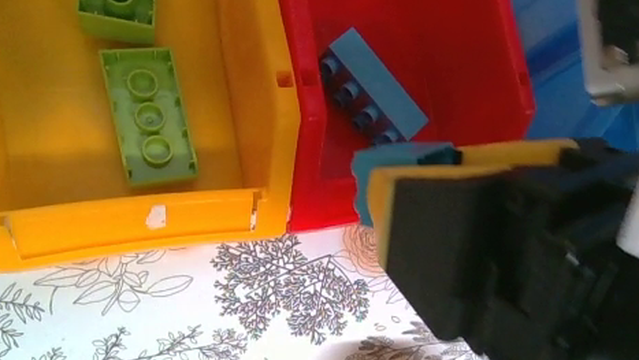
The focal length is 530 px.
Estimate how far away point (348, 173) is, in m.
0.298
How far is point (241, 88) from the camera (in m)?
0.251
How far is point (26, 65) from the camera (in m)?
0.236
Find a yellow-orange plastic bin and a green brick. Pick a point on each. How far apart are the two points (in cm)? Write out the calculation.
Yellow-orange plastic bin: at (44, 181), depth ~ 23.2 cm
Green brick: at (151, 119), depth ~ 24.9 cm
Difference across the image ~ 5.0 cm
Depth difference = 24.9 - 23.2 = 1.7 cm
Distance = sqrt(difference across the image**2 + depth difference**2) = sqrt(5.0**2 + 1.7**2) = 5.3 cm
